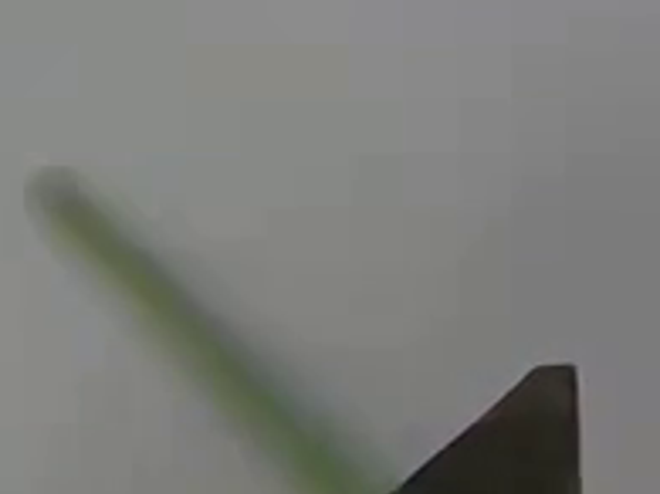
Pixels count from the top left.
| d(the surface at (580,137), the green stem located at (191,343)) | 68 millimeters |
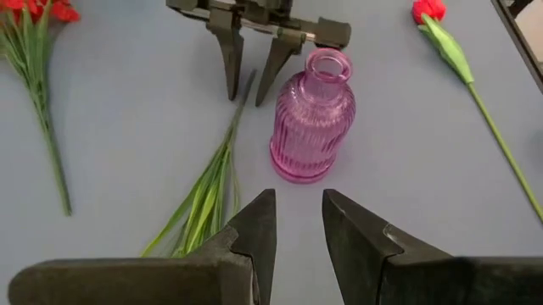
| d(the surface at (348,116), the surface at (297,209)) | 106 millimeters |
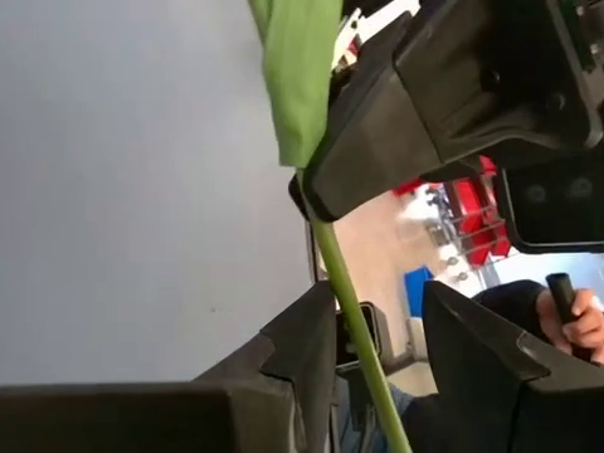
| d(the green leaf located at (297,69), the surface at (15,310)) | 143 millimeters |
